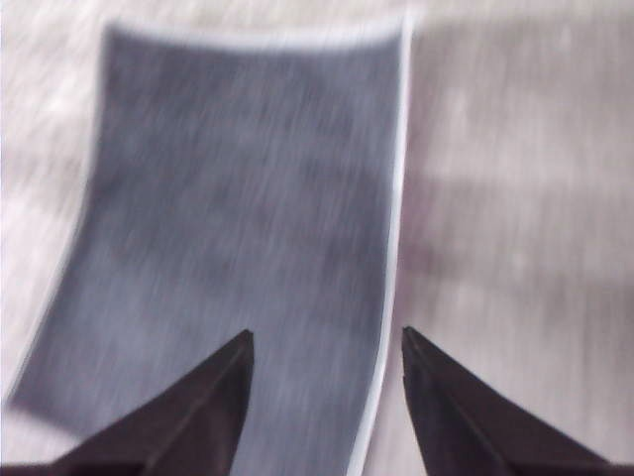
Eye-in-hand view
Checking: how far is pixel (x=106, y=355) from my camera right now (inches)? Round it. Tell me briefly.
From the lens, pixel (x=106, y=355) is about 10 in away.
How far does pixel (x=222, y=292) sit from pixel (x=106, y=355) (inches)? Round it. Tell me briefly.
The Euclidean distance from pixel (x=106, y=355) to pixel (x=222, y=292) measures 4 in.
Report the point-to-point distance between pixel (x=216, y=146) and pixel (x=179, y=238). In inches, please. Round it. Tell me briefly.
The distance from pixel (x=216, y=146) to pixel (x=179, y=238) is 2 in.
